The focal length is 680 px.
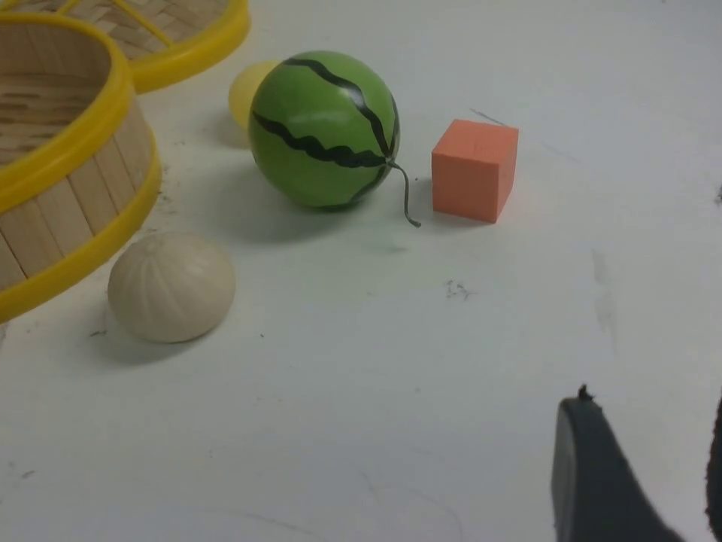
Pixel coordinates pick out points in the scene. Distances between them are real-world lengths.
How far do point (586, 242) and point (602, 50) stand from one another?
7.21 inches

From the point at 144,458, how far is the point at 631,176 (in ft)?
0.888

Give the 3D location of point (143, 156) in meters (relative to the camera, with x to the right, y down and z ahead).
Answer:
(-0.111, -0.058, 0.355)

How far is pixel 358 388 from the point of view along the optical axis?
0.277 meters

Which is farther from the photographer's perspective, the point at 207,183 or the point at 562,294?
the point at 207,183

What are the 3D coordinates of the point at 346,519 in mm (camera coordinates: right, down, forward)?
(-5, 88, 240)

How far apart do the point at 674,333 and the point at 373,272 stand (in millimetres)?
134

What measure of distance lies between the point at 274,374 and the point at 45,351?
0.103 meters

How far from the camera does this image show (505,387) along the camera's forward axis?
0.893 feet

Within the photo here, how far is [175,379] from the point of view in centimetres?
28.7

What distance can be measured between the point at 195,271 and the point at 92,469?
0.280ft

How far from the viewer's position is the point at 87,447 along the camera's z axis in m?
0.269

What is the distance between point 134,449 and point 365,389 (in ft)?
0.302

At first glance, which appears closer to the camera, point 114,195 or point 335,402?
point 335,402

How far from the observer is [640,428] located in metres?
0.255

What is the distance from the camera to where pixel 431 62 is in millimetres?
448

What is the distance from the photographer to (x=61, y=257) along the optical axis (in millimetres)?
323

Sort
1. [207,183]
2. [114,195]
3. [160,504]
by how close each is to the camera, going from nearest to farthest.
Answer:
1. [160,504]
2. [114,195]
3. [207,183]

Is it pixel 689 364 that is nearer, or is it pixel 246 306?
pixel 689 364

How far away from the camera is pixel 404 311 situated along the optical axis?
11.95 inches

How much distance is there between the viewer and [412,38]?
470mm

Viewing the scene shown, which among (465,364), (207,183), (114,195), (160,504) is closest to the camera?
(160,504)

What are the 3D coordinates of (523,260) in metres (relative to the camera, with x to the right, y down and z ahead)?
(0.076, -0.005, 0.319)
